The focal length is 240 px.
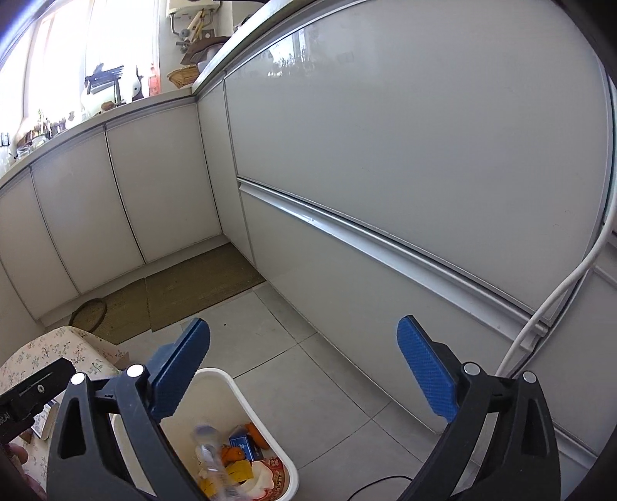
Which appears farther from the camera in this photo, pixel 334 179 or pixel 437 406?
pixel 334 179

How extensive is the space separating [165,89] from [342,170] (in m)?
1.422

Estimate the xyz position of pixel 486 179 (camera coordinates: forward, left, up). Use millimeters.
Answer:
(145, -149, 62)

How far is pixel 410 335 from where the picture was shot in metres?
0.092

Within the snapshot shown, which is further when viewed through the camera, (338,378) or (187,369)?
(338,378)

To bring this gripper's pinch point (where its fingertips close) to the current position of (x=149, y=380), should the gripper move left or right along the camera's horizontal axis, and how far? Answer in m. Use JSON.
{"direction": "left", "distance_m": 0.053}

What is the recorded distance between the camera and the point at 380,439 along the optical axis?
0.376 metres

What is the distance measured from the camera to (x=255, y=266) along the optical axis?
2.612ft

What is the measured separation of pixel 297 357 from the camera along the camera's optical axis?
592 mm

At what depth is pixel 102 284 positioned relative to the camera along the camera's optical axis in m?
0.789

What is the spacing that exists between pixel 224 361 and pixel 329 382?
0.291 meters

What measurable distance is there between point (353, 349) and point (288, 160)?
376mm

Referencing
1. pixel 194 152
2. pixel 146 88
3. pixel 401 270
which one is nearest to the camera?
pixel 401 270

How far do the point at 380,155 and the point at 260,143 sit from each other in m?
0.295

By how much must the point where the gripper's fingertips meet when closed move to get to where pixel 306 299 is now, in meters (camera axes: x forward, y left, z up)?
(0.410, -0.004, -0.066)

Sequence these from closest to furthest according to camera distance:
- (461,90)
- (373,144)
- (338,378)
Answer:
(461,90) < (373,144) < (338,378)

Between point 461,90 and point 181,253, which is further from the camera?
point 181,253

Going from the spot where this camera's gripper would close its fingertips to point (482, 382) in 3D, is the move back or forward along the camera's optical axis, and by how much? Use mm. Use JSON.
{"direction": "back", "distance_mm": 76}

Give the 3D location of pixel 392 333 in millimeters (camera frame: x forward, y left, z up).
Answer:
(320, -130, -115)

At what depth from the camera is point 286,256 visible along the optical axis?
54.1 cm

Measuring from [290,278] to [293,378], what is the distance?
10.01 inches

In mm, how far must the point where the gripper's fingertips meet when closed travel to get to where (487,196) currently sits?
175

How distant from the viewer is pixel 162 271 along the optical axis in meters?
0.965

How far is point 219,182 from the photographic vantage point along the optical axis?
0.814m

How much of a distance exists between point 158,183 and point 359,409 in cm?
102.0

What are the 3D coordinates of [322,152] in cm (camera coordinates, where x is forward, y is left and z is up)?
(30.6, -2.6, 14.1)

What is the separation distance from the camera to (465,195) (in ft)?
0.553
